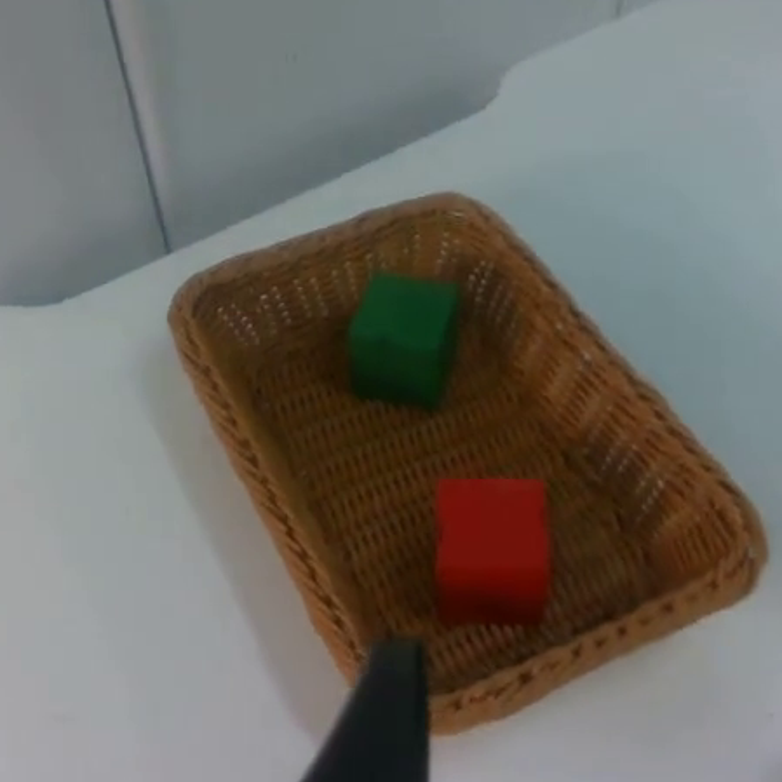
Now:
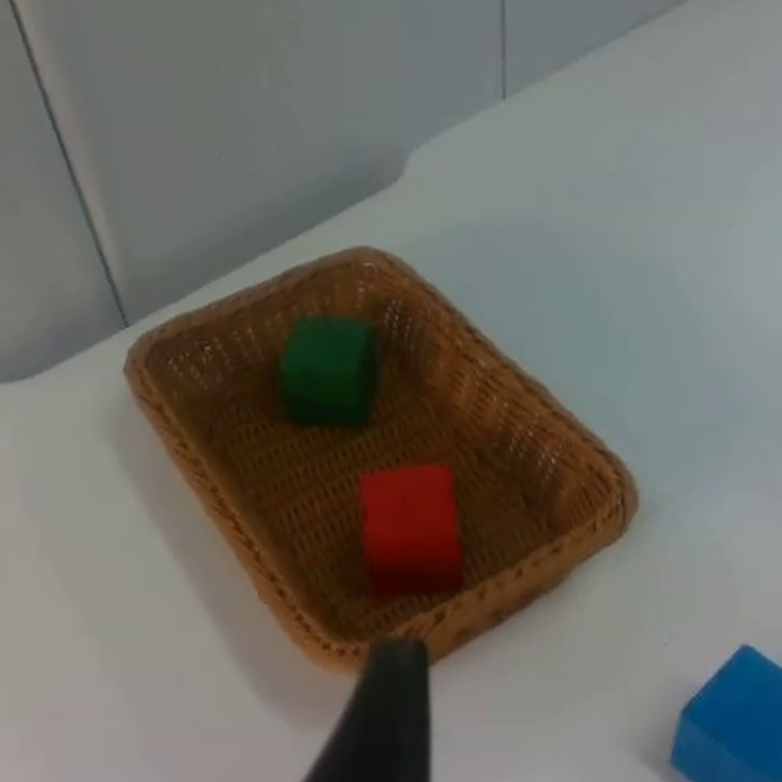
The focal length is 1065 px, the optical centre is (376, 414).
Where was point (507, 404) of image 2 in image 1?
[611, 408]
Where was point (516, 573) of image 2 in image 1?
[618, 630]
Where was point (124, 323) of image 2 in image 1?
[166, 245]
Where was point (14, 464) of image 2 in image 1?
[33, 406]
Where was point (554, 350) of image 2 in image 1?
[658, 335]
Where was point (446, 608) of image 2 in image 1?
[534, 666]
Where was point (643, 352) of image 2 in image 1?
[762, 348]
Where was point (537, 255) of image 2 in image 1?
[644, 214]
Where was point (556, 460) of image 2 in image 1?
[664, 483]
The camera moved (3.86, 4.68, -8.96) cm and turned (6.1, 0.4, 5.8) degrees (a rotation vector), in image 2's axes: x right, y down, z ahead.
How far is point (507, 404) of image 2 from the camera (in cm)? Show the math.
Match in image 1: (611, 408)
Lens distortion: small
With the camera's turn undone = (611, 408) rotated by (-6.1, -0.4, -5.8) degrees = (608, 498)
Shift in x = 608 - 507 = 101 px
Pixels from centre = 608 - 376 = 232 px
Depth = (focal length × move right - pixels from centre × move ahead) / shift = (1065 × 3.86 - 232 × (-8.96)) / 101 = (4110.9 - (-2078.72)) / 101 = 6189.62 / 101 = 61.3 cm
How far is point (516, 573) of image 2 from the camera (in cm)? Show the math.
Match in image 1: (618, 630)
Lens distortion: small
With the camera's turn undone = (618, 630) rotated by (-6.1, -0.4, -5.8) degrees = (643, 724)
Shift in y = 724 - 573 = 151 px
Pixels from centre = 724 - 414 = 310 px
Depth = (focal length × move down - pixels from centre × move ahead) / shift = (1065 × 4.68 - 310 × (-8.96)) / 151 = (4984.2 - (-2777.6)) / 151 = 7761.8 / 151 = 51.4 cm
